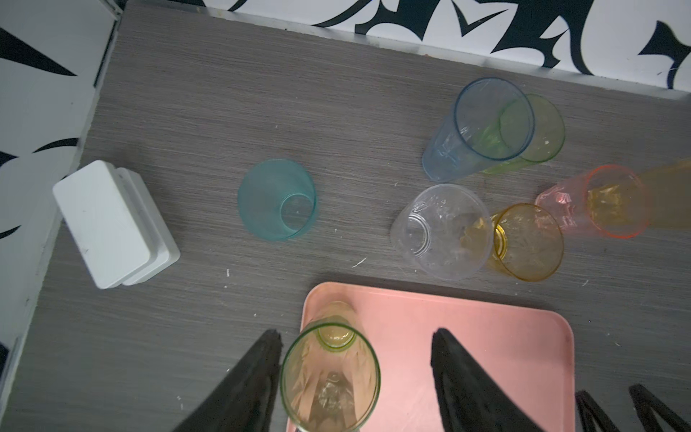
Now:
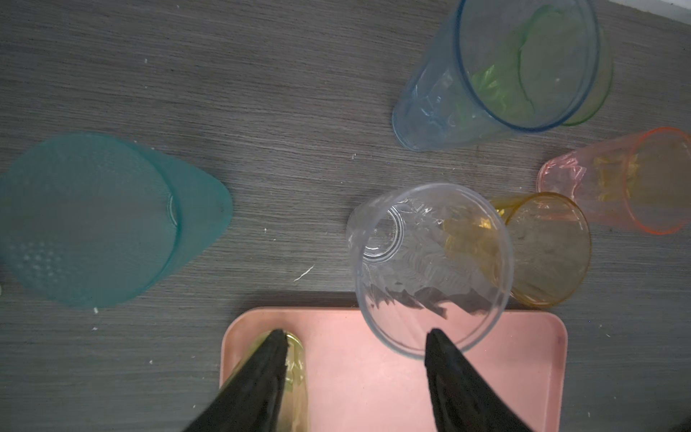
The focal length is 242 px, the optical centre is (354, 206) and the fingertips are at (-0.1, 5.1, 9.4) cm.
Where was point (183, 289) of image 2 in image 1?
[281, 265]
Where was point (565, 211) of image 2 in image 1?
[541, 218]
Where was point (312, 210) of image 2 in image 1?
[367, 218]
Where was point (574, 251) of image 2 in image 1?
[552, 247]
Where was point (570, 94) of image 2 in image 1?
[524, 140]
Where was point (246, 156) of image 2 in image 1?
[327, 181]
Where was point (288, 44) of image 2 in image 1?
[357, 116]
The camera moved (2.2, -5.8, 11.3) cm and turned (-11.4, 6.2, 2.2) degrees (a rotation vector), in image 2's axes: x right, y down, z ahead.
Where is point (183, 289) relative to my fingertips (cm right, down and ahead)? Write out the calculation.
In image 1: (281, 265)
Lens distortion: small
Without the rotation = (281, 265) rotated by (11.4, -6.2, -2.2) degrees = (255, 220)
Disparity in x = 255 - 183 = 72 px
Pixels from centre = 255 - 354 = -99 px
Depth = (focal length * move right - pixels from centre * move ahead) / disparity = (242 * 2.2 - (-99) * 11.3) / 72 = (532.4 - (-1118.7)) / 72 = 1651.1 / 72 = 22.9 cm
Right of the camera ~ -16.3 cm
Down from the camera ~ 7.4 cm
Offset = (right, down, depth) - fingertips = (-16.3, 7.4, 22.9) - (-0.1, 5.1, 9.4) = (-16.2, 2.3, 13.5) cm
Between the fingers? no
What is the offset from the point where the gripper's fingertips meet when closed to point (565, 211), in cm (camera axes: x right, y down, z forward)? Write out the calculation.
In image 1: (541, 218)
Lens distortion: small
Without the rotation = (541, 218) rotated by (11.4, -6.2, -2.2) degrees = (504, 164)
Disparity in x = 504 - 565 = -61 px
Pixels from centre = 504 - 354 = 150 px
Depth = (focal length * move right - pixels from centre * move ahead) / disparity = (242 * 2.2 - 150 * 11.3) / (-61) = (532.4 - 1695) / (-61) = -1162.6 / (-61) = 19.1 cm
Right of the camera = (x - centre x) * depth / focal length = (565 - 354) * 19.1 / 242 = 16.7 cm
Down from the camera = (y - centre y) * depth / focal length = (211 - 206) * 19.1 / 242 = 0.4 cm
Offset = (right, down, depth) - fingertips = (16.7, 0.4, 19.1) - (-0.1, 5.1, 9.4) = (16.8, -4.7, 9.7) cm
Between the fingers? no
